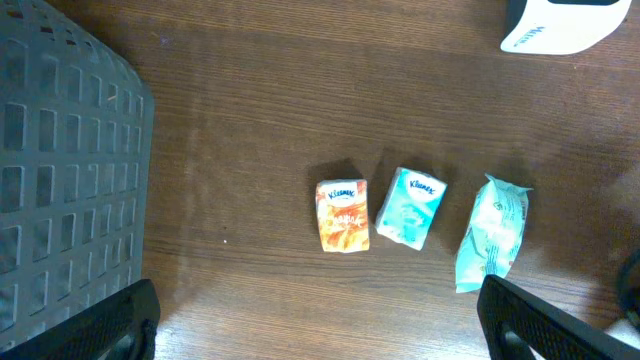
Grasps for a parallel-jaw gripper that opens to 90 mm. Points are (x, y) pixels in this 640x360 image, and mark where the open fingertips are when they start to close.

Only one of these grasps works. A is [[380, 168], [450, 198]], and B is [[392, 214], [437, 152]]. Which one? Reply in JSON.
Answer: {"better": "A", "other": "finger_hits_object"}

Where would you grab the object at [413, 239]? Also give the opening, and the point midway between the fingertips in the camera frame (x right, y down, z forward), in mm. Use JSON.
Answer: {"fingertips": [[374, 193], [437, 216]], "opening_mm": 74, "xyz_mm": [94, 27, 362]}

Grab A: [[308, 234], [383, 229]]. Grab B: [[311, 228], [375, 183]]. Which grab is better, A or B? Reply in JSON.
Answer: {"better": "B", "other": "blocked"}

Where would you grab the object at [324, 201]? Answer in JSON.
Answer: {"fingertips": [[333, 175], [342, 253]]}

